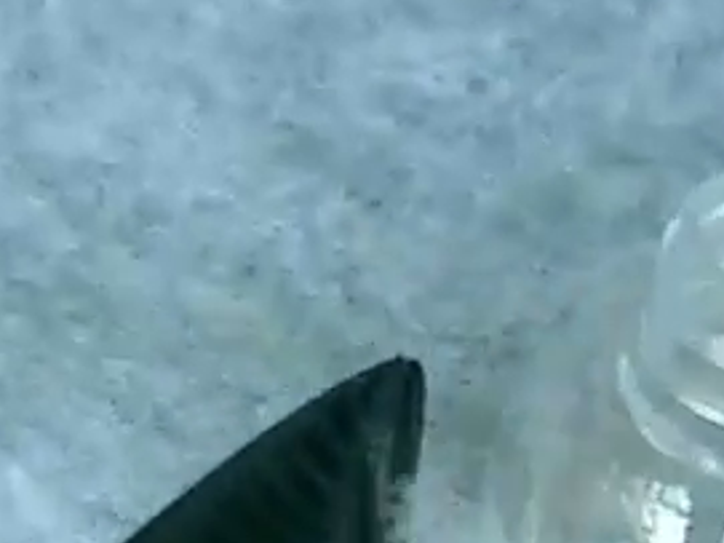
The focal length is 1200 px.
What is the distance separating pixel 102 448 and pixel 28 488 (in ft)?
0.059

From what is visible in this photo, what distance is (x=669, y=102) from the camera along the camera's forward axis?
0.350 feet

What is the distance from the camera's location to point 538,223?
0.121 m

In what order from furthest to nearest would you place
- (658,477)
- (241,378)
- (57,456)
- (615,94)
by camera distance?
(57,456)
(241,378)
(658,477)
(615,94)

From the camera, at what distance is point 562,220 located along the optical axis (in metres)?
0.120

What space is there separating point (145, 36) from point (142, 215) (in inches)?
0.93

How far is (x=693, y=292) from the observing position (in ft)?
0.393

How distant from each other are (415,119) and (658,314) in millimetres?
32

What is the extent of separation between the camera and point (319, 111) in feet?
0.395

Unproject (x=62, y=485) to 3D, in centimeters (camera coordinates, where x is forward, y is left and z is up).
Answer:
(17.7, 4.1, -2.9)

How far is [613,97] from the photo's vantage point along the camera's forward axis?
0.109 m

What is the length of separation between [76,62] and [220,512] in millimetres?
50

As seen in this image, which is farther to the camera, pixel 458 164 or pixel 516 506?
pixel 516 506

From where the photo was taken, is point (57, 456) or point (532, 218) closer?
point (532, 218)

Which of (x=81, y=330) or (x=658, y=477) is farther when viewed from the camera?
(x=81, y=330)

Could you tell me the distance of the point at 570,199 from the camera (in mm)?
117

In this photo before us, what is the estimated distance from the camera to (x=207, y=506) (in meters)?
0.105

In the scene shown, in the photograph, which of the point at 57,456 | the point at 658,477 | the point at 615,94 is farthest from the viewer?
the point at 57,456

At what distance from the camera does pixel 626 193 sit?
0.115 m

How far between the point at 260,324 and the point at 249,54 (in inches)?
1.45

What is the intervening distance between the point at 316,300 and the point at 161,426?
0.036m

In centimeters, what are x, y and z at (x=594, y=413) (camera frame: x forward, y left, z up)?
(12.9, -2.5, -1.5)

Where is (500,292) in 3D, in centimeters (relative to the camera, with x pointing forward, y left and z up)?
(12.8, -1.5, -0.2)
